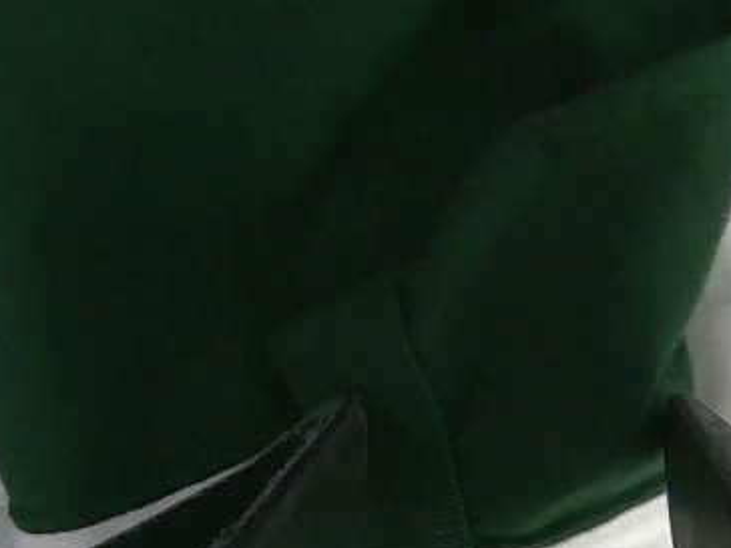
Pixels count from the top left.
range to point (119, 306):
15.9 centimeters
range to point (312, 127):
16.3 centimeters
estimated depth of point (266, 316):
16.5 centimeters
point (535, 368) distance from viewpoint:
14.8 centimeters
